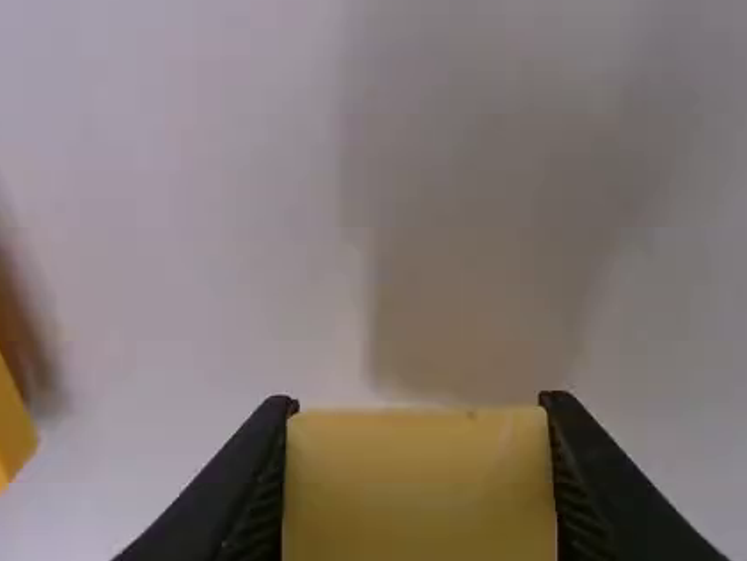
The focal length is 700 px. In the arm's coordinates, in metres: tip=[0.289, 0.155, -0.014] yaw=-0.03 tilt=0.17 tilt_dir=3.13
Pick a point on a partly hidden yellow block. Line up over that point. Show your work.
Partly hidden yellow block: pixel (417, 508)
Spot straight below the gripper: (427, 434)
Gap right in the picture ≈ 0.001 m
Gap up in the picture ≈ 0.004 m
Picture right, in the arm's axes = (cos(yaw), sin(yaw)) = (cos(-0.03), sin(-0.03)) = (1.000, -0.030)
Picture up, in the arm's axes = (-sin(yaw), cos(yaw)) = (0.030, 1.000)
Move = gap right × picture right + gap up × picture up = 0.001 × (1.000, -0.030) + 0.004 × (0.030, 1.000) = (0.001, 0.004) m
New position = tip + move = (0.289, 0.155) + (0.001, 0.004) = (0.290, 0.159) m
Distance to move = √(0.001² + 0.004²) = 0.004 m
Already lined up (within 0.02 m)? 0.004 < 0.02, so yes
